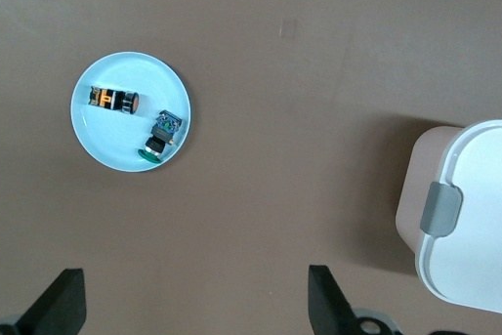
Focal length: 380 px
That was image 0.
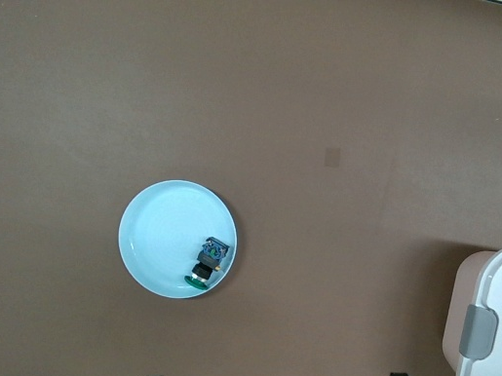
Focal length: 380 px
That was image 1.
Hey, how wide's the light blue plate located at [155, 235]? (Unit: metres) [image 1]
0.187
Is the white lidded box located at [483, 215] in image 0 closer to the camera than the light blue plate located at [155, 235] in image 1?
yes
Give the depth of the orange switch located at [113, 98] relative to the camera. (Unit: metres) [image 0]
0.563
